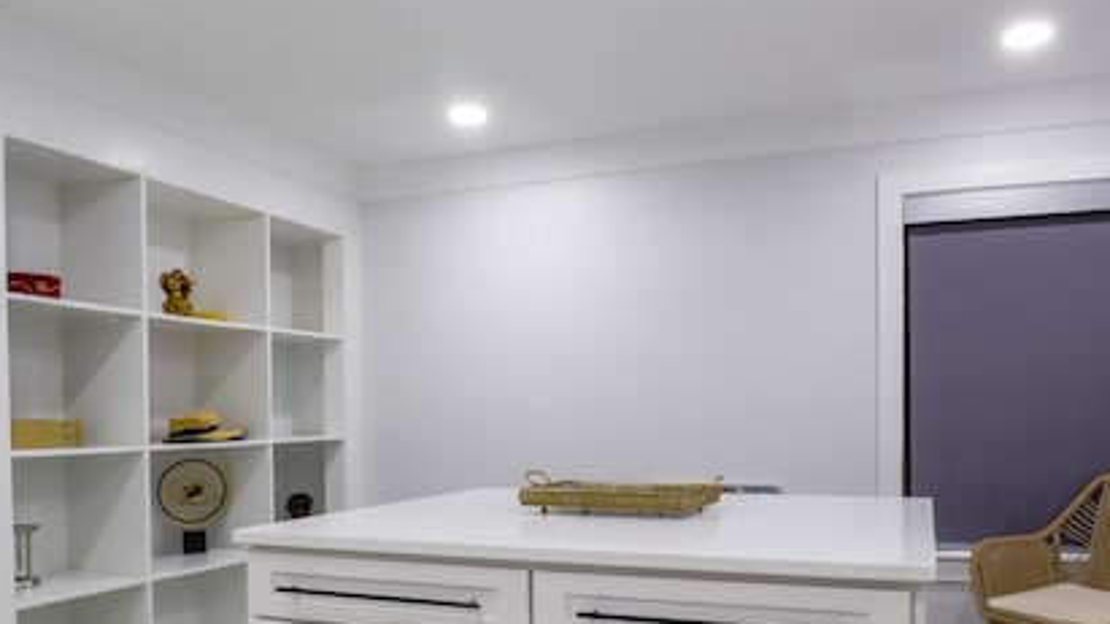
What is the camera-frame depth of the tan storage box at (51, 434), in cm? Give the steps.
Opposite edges: (10, 433), (83, 434)
Physical size across the view ≈ 24.2 cm
Size in the image = √((83 − 10)² + (434 − 433)²) = 73 px
Focal length ≈ 870 px
Distance from the camera = focal length × physical size ÷ size in the image = 870 × 24.2 ÷ 73 = 288.4 cm
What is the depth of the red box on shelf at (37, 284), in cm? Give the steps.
Opposite edges: (5, 281), (62, 287)
Physical size across the view ≈ 18.3 cm
Size in the image = √((62 − 5)² + (287 − 281)²) = 57 px
Distance from the camera = focal length × physical size ÷ size in the image = 870 × 18.3 ÷ 57 = 279.3 cm
